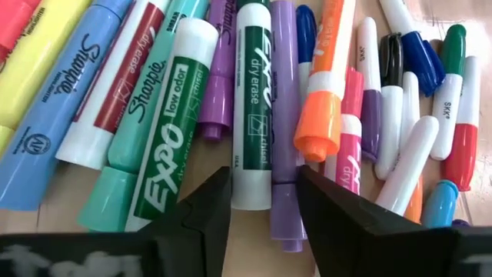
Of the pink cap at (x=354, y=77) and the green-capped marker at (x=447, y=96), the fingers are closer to the pink cap.
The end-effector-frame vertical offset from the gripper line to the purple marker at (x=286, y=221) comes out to 12 mm down.
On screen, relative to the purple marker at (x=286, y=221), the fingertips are higher.
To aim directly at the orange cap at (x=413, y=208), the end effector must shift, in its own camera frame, down.
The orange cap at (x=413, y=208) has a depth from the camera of 117 mm.
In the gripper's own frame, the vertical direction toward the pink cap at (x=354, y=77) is up.
